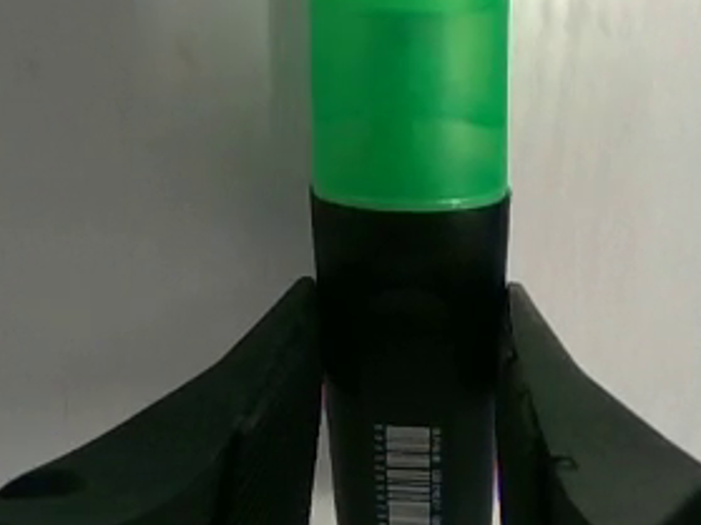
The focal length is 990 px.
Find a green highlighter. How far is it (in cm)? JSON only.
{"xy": [410, 21], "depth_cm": 11.7}
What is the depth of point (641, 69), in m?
0.16
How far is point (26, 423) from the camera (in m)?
0.17
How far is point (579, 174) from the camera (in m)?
0.16
